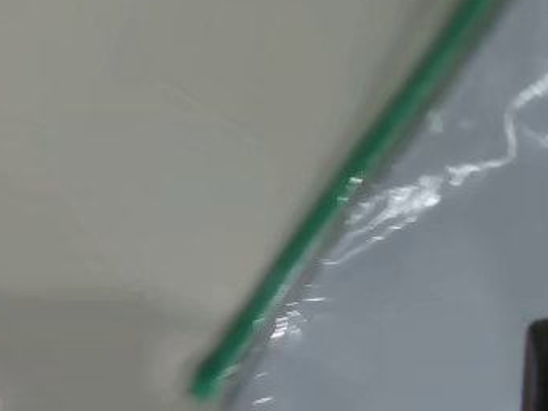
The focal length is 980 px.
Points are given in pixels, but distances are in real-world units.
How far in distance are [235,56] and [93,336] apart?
0.481ft

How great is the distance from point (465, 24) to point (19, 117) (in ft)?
0.716

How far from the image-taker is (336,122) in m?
0.488

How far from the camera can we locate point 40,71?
454mm

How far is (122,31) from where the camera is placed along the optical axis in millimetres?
458

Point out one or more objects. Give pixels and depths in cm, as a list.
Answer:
- bag (542, 219): 49.8 cm

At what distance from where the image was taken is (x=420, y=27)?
49.4 centimetres

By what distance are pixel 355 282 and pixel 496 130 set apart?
0.109 m

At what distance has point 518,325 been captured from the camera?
49.0cm

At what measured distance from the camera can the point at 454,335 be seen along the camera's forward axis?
1.597 ft

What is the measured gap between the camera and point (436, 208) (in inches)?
19.39

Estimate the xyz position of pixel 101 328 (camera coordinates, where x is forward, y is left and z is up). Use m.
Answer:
(0.466, 0.079, -0.056)

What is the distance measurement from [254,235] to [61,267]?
89 mm

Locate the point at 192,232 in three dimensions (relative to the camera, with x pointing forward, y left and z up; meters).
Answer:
(0.474, 0.039, -0.013)

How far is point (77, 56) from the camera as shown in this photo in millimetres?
457
